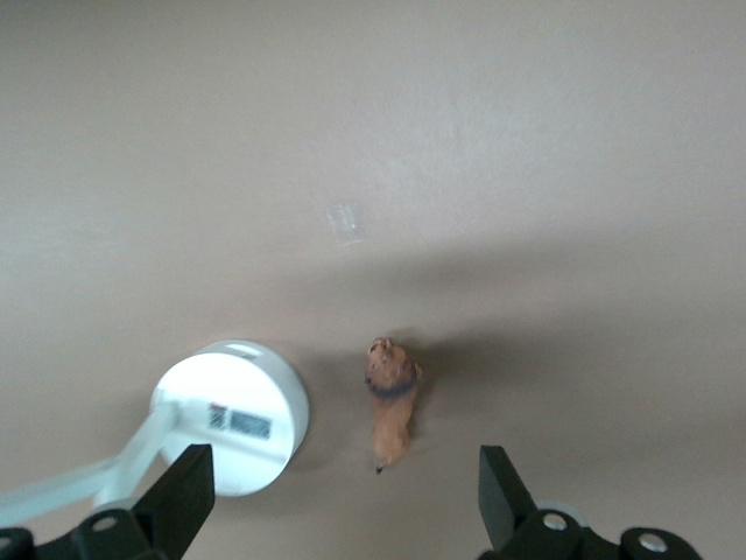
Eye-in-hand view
- Along the gripper's forward direction, how far do the fingertips have left to the white round-based stand at (x=239, y=414)?
- approximately 6.9 inches
- Which way is the white round-based stand at (x=239, y=414), left or right of the gripper jaws?
- left
